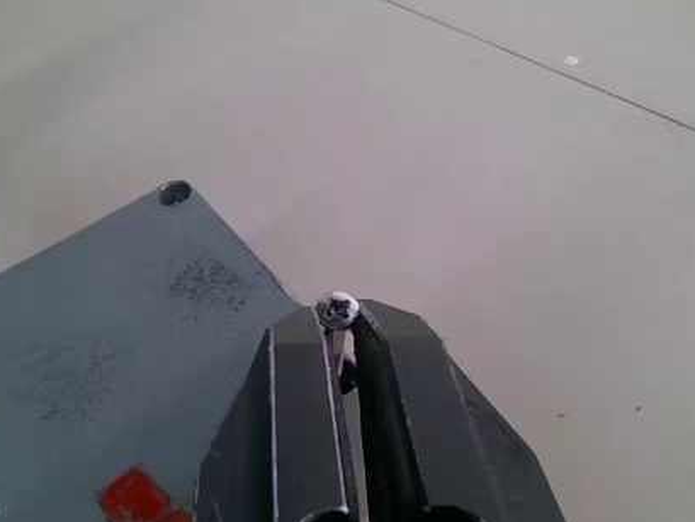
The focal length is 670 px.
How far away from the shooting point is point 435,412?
0.069m

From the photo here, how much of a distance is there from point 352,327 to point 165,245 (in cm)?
6.2

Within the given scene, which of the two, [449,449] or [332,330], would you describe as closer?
[449,449]

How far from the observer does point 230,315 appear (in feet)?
0.414

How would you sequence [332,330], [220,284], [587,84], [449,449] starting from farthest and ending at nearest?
1. [587,84]
2. [220,284]
3. [332,330]
4. [449,449]

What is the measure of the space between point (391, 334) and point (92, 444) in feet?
0.201

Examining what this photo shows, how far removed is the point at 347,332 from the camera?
0.105 metres

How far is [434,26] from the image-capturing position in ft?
1.007

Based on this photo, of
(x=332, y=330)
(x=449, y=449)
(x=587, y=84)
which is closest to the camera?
(x=449, y=449)

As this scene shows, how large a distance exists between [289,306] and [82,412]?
4.3 centimetres

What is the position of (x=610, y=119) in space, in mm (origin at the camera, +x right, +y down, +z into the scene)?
(95, -51, 255)

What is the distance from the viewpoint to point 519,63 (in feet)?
0.929

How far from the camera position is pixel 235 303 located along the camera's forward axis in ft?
0.419

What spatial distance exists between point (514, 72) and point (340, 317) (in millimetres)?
215

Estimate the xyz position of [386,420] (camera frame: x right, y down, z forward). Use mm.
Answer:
(4, 17, 70)

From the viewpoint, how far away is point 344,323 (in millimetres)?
93

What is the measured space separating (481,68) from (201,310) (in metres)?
0.197

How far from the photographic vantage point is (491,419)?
2.84 inches

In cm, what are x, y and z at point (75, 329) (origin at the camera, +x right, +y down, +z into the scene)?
(-5.4, 1.3, 12.7)

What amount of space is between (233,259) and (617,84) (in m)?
0.197

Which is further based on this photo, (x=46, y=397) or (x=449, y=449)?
(x=46, y=397)

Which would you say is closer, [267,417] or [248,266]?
[267,417]

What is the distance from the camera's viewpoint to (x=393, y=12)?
0.317m
